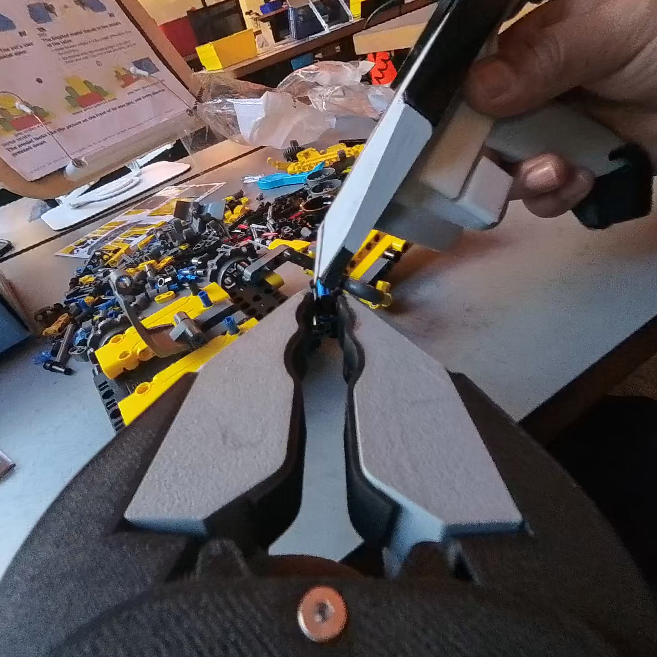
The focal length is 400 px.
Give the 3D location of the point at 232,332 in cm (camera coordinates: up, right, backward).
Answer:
(-0.2, -4.6, -19.1)

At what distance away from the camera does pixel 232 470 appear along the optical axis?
0.072 metres

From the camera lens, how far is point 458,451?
76mm

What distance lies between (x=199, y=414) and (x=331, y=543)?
8.5cm

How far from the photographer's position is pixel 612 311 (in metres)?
0.187

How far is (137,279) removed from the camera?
341mm

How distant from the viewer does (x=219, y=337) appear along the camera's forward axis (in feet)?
0.638

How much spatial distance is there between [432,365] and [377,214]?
6.5 cm

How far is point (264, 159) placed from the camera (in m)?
0.570

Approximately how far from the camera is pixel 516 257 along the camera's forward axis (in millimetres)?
239

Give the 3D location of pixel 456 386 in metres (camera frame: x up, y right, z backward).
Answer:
(-0.013, 0.029, -0.091)

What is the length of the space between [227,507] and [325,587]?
22mm

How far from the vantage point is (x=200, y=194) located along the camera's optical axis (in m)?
0.522

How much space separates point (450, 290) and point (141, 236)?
1.204 ft

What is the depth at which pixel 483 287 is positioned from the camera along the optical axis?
0.225 metres

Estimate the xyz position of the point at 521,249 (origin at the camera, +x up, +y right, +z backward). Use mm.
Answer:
(48, 117, -244)
